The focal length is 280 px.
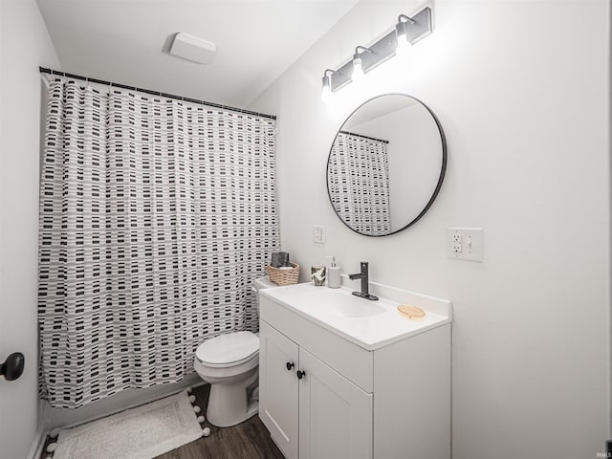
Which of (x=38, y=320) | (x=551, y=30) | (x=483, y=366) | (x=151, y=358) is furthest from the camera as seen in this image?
(x=151, y=358)

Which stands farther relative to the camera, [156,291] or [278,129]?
[278,129]

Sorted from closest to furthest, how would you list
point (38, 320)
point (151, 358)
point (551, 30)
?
point (551, 30) → point (38, 320) → point (151, 358)

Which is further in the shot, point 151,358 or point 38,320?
point 151,358

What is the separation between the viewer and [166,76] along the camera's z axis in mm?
2262

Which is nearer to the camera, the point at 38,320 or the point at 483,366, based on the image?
the point at 483,366

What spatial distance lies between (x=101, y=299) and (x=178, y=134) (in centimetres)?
117

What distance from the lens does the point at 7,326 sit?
1.18 meters

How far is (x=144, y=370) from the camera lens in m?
1.82

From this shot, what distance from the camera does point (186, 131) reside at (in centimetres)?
197

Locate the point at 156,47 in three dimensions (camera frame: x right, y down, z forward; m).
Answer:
(-1.02, -1.24, 1.90)

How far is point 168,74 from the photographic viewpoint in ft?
7.32

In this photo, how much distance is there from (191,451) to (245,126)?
2.15 meters

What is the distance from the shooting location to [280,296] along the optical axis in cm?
146

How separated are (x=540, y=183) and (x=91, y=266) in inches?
87.1

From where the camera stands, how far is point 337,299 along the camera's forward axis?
150cm

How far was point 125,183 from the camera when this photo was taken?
1766 millimetres

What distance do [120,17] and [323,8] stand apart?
46.7 inches

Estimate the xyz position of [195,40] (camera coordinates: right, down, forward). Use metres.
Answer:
(-0.73, -1.24, 1.83)

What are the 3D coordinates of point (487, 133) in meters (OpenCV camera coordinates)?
(0.67, -0.36, 1.03)

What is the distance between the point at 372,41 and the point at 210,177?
1.34 metres

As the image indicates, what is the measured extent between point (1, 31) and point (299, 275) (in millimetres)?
1890

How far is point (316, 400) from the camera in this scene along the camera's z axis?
1.14m
